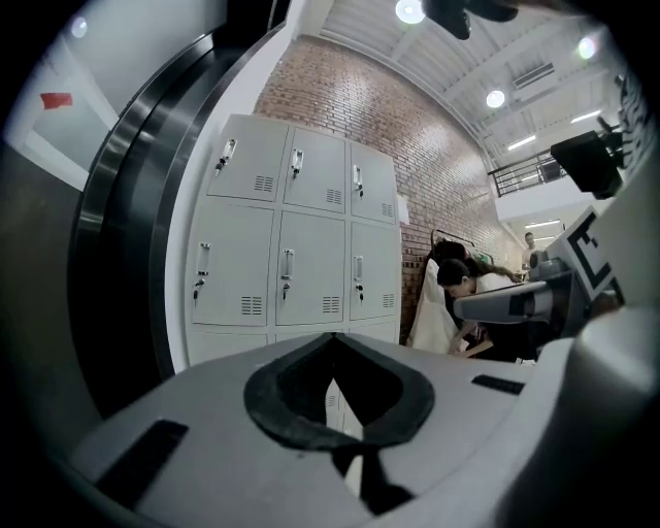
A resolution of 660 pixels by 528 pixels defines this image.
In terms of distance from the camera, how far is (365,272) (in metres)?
0.657

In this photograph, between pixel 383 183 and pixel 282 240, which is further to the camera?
pixel 383 183

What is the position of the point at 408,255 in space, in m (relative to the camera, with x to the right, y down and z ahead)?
(0.698, -0.060, 1.314)

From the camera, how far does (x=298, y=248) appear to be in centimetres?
55.8

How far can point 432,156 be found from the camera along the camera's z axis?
1.761 metres

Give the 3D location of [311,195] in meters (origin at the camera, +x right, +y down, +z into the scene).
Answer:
(-0.077, -0.267, 0.593)

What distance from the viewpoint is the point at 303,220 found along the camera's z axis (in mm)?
573

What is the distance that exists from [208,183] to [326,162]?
488 millimetres

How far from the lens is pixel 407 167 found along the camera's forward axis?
1459 millimetres

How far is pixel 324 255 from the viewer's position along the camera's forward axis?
0.594 m

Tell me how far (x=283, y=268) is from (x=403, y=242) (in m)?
1.135

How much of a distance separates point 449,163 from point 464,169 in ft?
2.591

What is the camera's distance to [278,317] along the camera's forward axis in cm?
51.3

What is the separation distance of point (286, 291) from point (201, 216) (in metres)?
0.400

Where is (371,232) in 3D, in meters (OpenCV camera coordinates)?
(0.184, -0.134, 0.686)

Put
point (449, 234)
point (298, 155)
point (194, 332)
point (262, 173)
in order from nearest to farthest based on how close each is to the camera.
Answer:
point (194, 332), point (262, 173), point (298, 155), point (449, 234)

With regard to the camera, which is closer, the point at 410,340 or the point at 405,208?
the point at 410,340

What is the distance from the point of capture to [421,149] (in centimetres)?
165.6

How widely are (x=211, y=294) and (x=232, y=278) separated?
8.8 cm

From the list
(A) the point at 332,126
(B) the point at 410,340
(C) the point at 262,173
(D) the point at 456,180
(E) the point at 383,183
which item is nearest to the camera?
(C) the point at 262,173

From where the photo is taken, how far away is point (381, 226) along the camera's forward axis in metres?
0.711

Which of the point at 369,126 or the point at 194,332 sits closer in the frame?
the point at 194,332

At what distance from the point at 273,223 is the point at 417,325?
1113 mm
